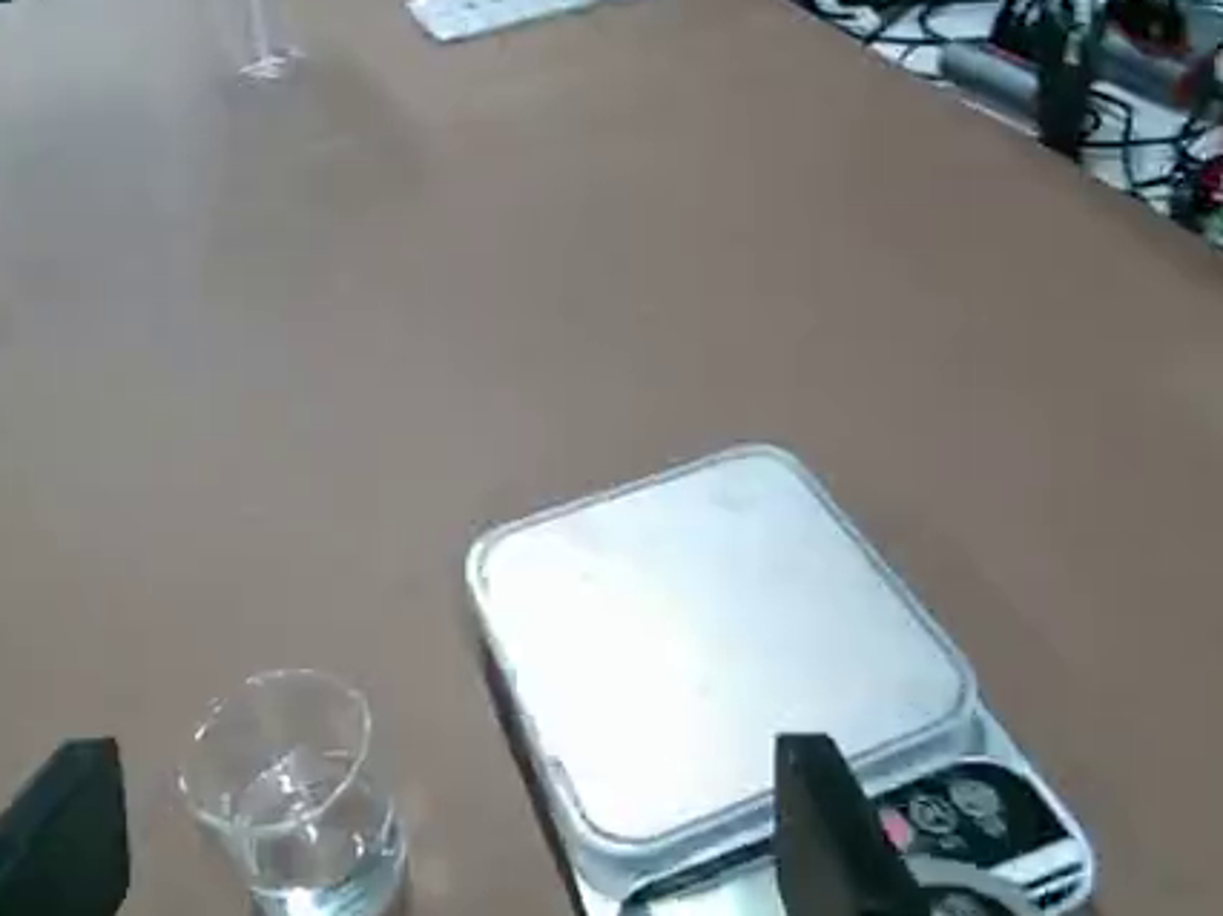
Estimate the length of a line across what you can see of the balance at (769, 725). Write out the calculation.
Real span ≈ 14.6 cm
Edges: (548, 809), (956, 655)
Span in pixels = √((956 − 548)² + (809 − 655)²) = 436 px
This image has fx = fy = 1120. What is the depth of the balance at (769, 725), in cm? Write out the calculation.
Depth = focal length × real span / span in pixels = 1120 × 14.6 / 436 = 37.5 cm
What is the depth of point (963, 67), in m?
0.79
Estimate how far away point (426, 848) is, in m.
0.38
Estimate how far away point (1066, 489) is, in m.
0.47
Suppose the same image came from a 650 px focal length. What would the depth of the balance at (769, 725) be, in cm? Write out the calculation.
Depth = focal length × real span / span in pixels = 650 × 14.6 / 436 = 21.8 cm
